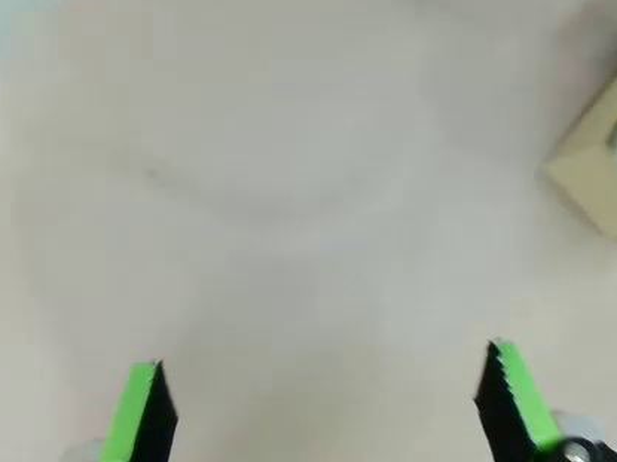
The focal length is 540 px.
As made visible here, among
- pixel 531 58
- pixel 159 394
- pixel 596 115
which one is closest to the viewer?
pixel 159 394

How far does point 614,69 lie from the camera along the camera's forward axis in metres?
0.414

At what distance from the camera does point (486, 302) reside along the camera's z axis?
389 mm

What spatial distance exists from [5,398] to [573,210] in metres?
0.476

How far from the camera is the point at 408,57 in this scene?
40.2 centimetres

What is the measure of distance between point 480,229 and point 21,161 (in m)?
0.358

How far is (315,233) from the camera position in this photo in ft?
1.267

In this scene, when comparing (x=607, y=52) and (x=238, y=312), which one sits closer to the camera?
(x=238, y=312)

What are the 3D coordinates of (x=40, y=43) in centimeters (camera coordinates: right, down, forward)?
(-21.8, -15.4, 38.5)

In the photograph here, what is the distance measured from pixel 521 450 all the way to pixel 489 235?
311 millimetres

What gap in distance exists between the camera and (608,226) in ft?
1.267

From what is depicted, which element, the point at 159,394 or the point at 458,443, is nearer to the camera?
the point at 159,394

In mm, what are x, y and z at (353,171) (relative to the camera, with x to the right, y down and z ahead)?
(33, -43, 392)

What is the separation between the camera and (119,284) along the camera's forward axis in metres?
0.375

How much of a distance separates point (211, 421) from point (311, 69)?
0.892 feet

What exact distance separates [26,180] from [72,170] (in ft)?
0.132

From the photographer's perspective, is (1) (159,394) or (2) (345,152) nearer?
(1) (159,394)

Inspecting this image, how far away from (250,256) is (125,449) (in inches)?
11.16

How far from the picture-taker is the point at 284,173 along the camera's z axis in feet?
1.275

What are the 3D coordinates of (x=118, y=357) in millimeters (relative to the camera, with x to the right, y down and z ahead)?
(-139, 93, 371)

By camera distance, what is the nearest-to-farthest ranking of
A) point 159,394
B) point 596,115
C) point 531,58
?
point 159,394, point 596,115, point 531,58

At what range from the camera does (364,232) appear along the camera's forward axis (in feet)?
1.274

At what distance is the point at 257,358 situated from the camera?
0.376 metres
